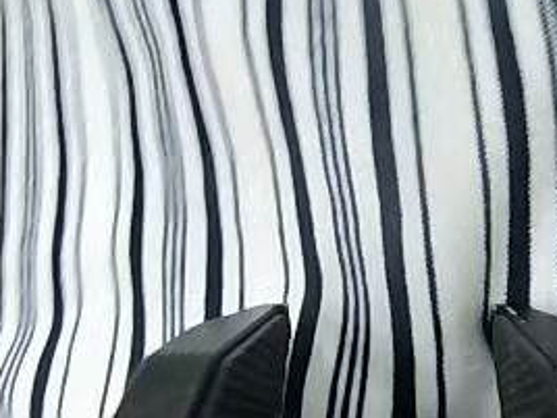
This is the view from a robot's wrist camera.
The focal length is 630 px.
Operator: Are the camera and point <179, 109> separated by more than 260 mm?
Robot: No
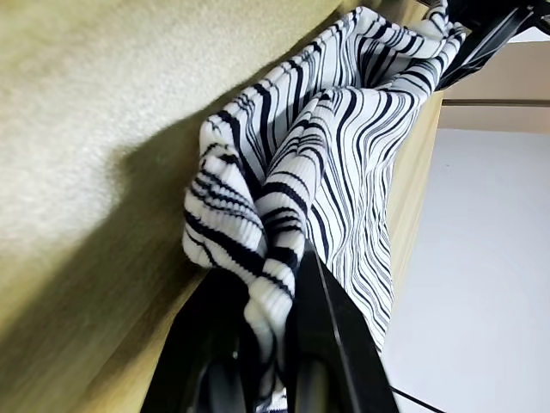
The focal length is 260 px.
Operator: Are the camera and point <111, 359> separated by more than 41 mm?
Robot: Yes
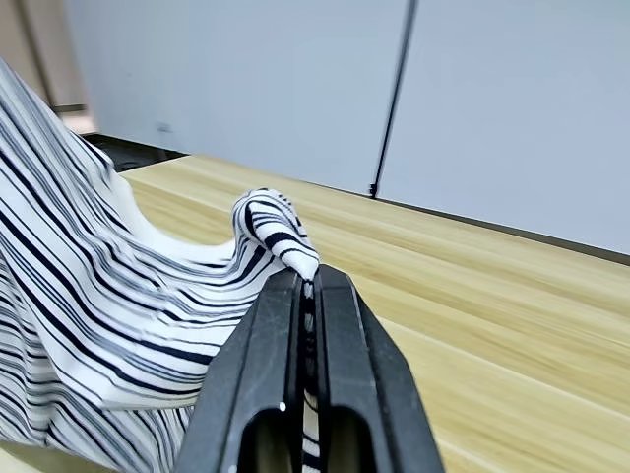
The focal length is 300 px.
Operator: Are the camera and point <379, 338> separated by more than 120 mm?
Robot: No
